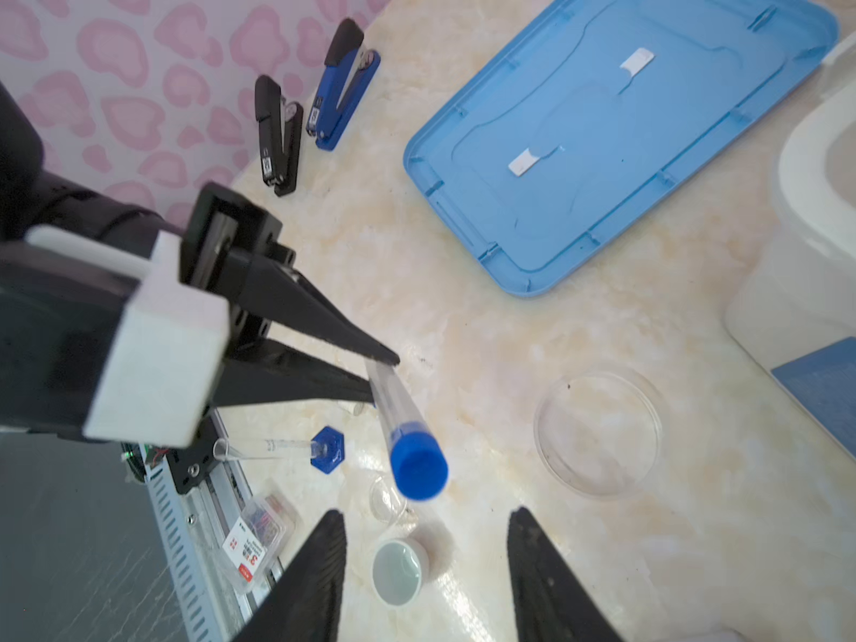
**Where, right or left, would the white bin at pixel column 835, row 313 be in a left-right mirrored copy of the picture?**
left

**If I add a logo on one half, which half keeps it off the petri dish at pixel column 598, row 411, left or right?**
left

